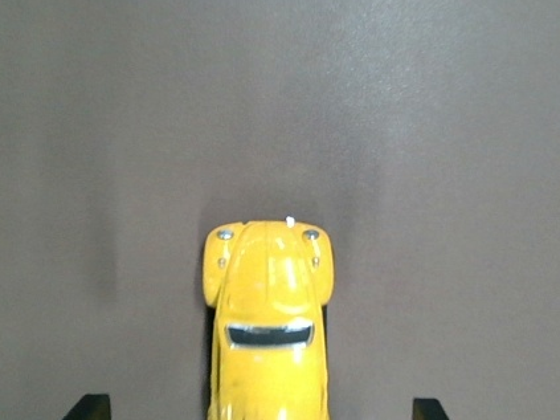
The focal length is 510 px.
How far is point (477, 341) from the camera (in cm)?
21.0
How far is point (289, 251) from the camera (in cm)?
17.2
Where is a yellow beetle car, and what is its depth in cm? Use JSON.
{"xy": [268, 269], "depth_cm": 17.0}
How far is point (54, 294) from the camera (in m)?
0.191
